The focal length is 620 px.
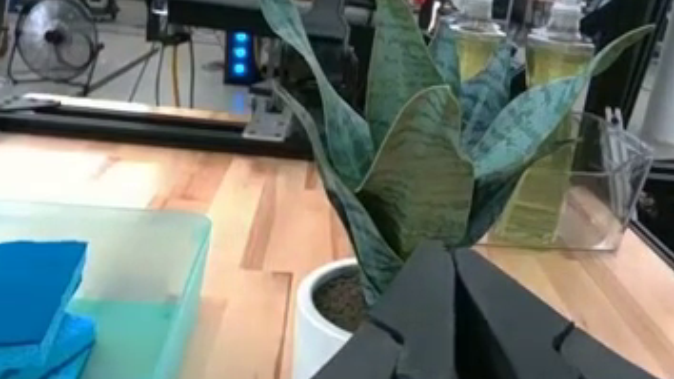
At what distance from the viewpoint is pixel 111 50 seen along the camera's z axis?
3.467 meters

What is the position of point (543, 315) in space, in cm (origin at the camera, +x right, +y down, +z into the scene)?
(2.6, 1.6, 7.6)

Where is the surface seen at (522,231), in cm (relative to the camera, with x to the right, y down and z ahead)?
(16.3, 3.6, 52.6)

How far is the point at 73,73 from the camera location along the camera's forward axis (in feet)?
10.295

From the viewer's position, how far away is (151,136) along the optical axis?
2.227 feet

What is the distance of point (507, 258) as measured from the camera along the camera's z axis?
506mm

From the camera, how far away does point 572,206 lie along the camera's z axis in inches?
20.94

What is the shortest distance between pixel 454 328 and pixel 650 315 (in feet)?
1.449

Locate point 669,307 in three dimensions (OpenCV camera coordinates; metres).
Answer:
(0.258, 0.092, 0.457)

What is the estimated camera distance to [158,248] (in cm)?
41.7

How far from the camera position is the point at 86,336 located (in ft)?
1.169

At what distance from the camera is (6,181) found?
1.830 ft

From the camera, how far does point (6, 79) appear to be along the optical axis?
3.029 m

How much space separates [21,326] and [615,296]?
0.397 m
